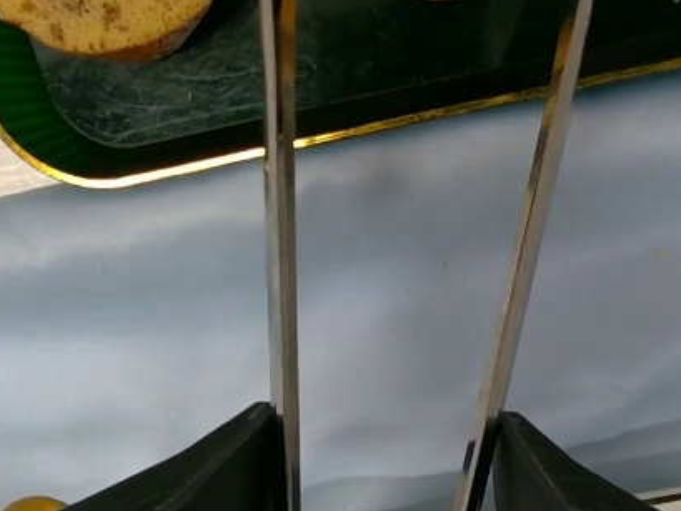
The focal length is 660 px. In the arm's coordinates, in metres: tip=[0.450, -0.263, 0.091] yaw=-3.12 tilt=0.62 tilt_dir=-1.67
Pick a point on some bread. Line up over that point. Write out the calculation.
Bread: pixel (122, 0)
Spot straight below the gripper: (374, 345)
Gap right in the picture ≈ -0.062 m
Gap up in the picture ≈ 0.095 m
Picture right, in the arm's axes = (cos(yaw), sin(yaw)) = (cos(-3.12), sin(-3.12)) = (-1.000, -0.022)
Picture up, in the arm's axes = (-sin(yaw), cos(yaw)) = (0.022, -1.000)
Move = gap right × picture right + gap up × picture up = -0.062 × (-1.000, -0.022) + 0.095 × (0.022, -1.000) = (0.064, -0.094) m
Target = tip + move = (0.450, -0.263) + (0.064, -0.094) = (0.514, -0.357) m
Length of the move = √(0.064² + (-0.094)²) = 0.114 m
Already lined up (within 0.02 m)? 0.114 ≥ 0.02, so no
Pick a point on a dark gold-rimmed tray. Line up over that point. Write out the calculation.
Dark gold-rimmed tray: pixel (388, 59)
Spot straight below the gripper: (374, 345)
Gap right in the picture ≈ 0.004 m
Gap up in the picture ≈ 0.086 m
Picture right, in the arm's axes = (cos(yaw), sin(yaw)) = (cos(-3.12), sin(-3.12)) = (-1.000, -0.022)
Picture up, in the arm's axes = (-sin(yaw), cos(yaw)) = (0.022, -1.000)
Move = gap right × picture right + gap up × picture up = 0.004 × (-1.000, -0.022) + 0.086 × (0.022, -1.000) = (-0.002, -0.086) m
Target = tip + move = (0.450, -0.263) + (-0.002, -0.086) = (0.448, -0.349) m
Length of the move = √((-0.002)² + (-0.086)²) = 0.086 m
Already lined up (within 0.02 m)? 0.086 ≥ 0.02, so no
